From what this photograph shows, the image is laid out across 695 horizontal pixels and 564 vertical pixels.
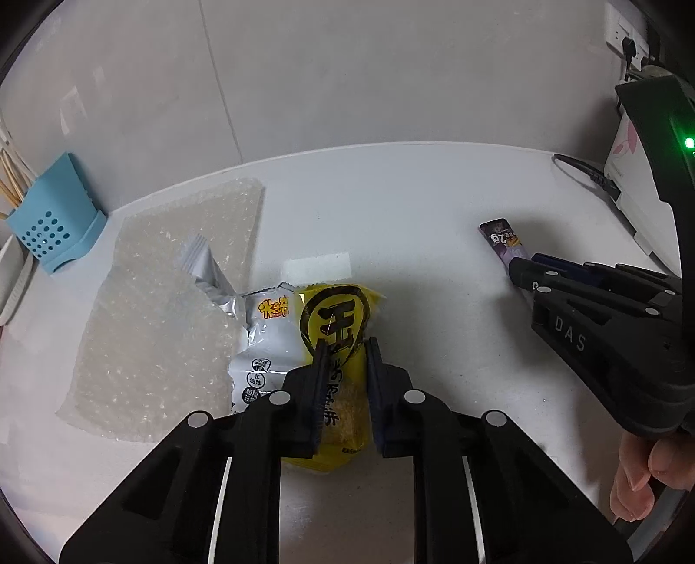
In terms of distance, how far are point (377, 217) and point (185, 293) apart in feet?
0.513

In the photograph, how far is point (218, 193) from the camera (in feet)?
0.796

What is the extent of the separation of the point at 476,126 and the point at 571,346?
30.2cm

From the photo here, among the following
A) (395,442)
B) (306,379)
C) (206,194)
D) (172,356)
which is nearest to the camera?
(395,442)

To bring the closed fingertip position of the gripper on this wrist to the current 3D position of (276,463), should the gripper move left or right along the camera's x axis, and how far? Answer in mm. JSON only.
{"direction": "left", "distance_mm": 17}

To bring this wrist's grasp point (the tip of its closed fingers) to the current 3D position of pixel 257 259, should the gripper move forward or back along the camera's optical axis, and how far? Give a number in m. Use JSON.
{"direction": "forward", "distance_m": 0.055}

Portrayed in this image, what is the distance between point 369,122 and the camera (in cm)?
25.3

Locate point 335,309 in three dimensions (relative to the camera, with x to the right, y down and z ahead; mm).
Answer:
(-4, 11, 121)

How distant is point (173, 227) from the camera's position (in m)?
0.218

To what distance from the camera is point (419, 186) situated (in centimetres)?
22.4

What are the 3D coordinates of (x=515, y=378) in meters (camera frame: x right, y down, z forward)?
(0.097, 0.052, 0.123)

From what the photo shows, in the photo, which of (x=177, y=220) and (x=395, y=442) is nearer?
(x=395, y=442)

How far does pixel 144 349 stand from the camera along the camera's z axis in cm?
14.6

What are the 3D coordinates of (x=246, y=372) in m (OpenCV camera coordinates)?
(-0.047, 0.041, 0.116)

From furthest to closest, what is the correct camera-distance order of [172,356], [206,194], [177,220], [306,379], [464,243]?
[206,194]
[177,220]
[464,243]
[172,356]
[306,379]

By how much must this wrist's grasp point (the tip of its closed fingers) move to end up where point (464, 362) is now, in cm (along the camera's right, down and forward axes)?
(6.6, 0.8, 0.2)

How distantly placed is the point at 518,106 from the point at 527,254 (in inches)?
9.15

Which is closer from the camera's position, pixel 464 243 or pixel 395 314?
pixel 395 314

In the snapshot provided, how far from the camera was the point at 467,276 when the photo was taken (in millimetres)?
165

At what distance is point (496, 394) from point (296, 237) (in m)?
0.170

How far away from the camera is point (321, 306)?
4.82 inches

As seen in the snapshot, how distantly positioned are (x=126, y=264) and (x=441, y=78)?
37.8 cm

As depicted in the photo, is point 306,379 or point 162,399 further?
point 162,399

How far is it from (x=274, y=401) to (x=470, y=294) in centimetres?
13.4

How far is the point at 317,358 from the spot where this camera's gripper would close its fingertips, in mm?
34

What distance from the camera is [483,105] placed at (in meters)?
0.233

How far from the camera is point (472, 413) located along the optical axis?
0.116 metres
